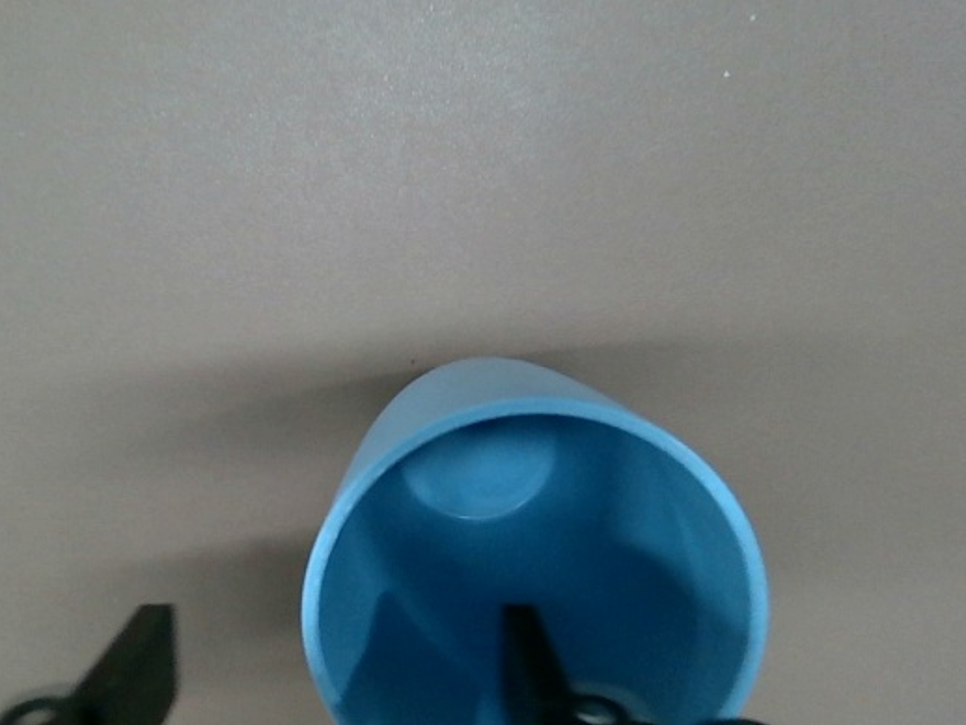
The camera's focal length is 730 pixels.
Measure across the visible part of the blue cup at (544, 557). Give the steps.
Actual size ≈ 7.9 cm
Opposite edges: (302, 624), (737, 505)
Size in the image = √((737 - 302)² + (624 - 505)²) = 451 px
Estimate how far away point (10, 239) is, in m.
0.209
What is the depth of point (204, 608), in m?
0.230
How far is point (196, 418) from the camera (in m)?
0.218
